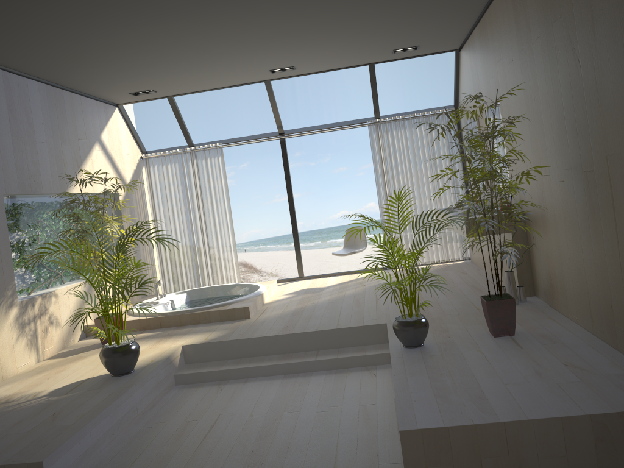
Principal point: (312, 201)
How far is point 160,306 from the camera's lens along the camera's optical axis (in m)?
6.44

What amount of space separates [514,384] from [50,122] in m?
5.06

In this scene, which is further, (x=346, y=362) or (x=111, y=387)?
(x=346, y=362)

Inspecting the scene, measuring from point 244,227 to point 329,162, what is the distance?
356 cm

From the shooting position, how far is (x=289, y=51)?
584 cm

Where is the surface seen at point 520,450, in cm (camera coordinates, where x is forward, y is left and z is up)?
(252, -97, -116)

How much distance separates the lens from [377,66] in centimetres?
1762

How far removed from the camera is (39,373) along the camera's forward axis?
453 centimetres

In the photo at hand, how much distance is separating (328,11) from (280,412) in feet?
10.8

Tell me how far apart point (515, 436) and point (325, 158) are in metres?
15.7

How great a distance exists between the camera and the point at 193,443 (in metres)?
3.37

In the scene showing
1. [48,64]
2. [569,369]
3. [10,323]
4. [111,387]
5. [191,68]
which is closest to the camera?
[569,369]

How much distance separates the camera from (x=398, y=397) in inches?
118

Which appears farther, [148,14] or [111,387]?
[148,14]

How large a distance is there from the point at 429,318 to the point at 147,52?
3.59 metres

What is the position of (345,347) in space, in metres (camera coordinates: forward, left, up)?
(4.67, -0.29, -1.27)

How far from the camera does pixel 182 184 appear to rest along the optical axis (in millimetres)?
7767

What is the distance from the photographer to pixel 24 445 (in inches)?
119

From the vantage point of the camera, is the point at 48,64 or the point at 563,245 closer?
the point at 563,245

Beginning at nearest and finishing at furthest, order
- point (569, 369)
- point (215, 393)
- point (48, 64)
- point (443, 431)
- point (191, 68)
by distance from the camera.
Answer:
point (443, 431) → point (569, 369) → point (215, 393) → point (48, 64) → point (191, 68)

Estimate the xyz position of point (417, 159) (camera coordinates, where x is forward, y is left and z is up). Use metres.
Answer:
(7.43, -1.45, 0.57)

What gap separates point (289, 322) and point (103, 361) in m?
1.74

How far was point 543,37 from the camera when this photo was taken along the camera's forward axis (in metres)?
3.79
